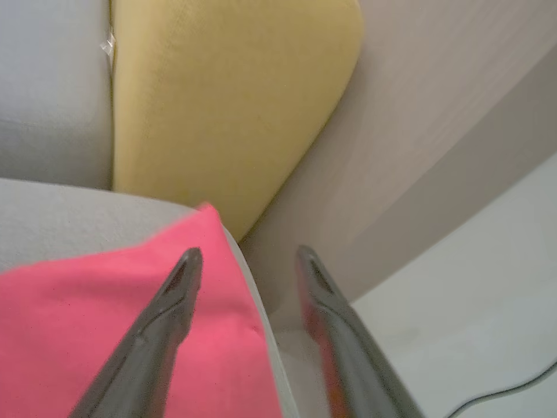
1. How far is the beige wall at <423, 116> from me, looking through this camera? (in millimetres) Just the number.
388
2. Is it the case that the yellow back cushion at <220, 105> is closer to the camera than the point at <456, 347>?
Yes.
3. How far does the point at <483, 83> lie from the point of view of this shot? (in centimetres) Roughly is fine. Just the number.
34
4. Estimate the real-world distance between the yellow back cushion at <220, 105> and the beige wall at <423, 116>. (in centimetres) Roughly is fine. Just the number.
26
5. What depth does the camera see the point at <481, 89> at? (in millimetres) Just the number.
340
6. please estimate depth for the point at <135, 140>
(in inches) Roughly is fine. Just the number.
17
